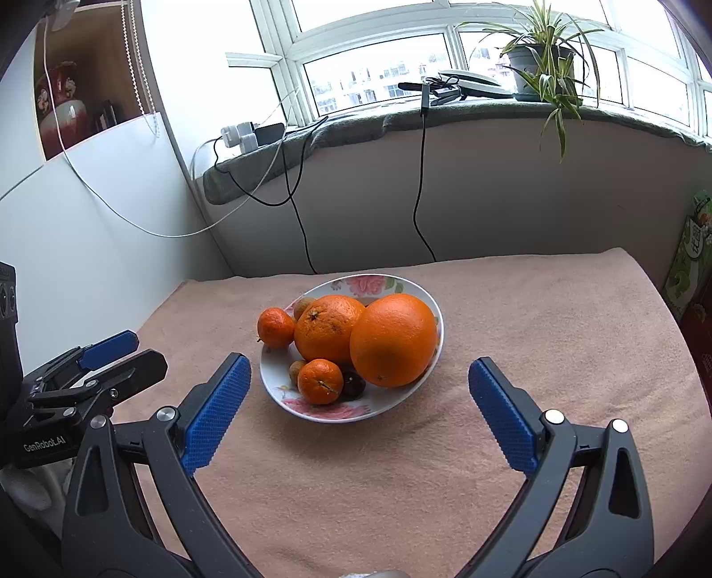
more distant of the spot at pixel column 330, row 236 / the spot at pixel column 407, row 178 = spot at pixel column 330, row 236
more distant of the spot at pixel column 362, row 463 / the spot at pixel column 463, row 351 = spot at pixel column 463, row 351
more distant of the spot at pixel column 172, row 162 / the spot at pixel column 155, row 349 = spot at pixel column 172, row 162
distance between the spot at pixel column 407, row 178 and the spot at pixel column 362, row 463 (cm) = 40.6
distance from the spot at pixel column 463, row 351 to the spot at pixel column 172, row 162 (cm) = 67.0
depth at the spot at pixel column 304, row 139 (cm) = 42.5
